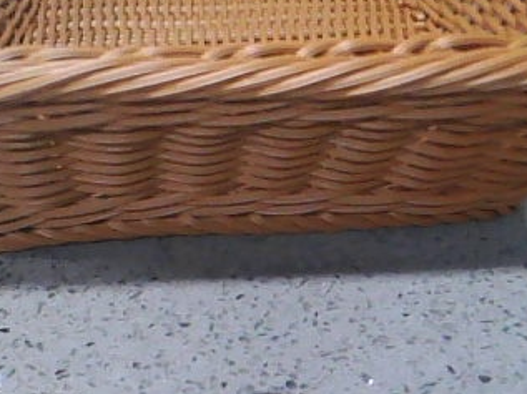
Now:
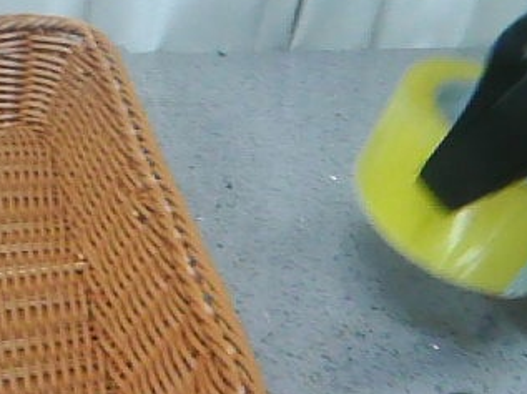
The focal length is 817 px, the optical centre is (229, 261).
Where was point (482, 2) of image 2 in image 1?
out of view
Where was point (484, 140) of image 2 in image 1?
moved
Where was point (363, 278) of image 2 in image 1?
out of view
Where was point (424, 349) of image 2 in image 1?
out of view
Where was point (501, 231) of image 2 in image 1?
out of view
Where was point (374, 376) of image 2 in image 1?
out of view
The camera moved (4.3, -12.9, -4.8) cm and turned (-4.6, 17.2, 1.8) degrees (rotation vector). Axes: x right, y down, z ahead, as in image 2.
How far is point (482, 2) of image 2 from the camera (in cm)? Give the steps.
Same point in image 1: out of view, so can't triangulate
Depth by eye ≈ 69.1 cm
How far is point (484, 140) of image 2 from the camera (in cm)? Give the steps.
Same point in image 1: it moved, so can't triangulate
Depth by eye ≈ 29.2 cm
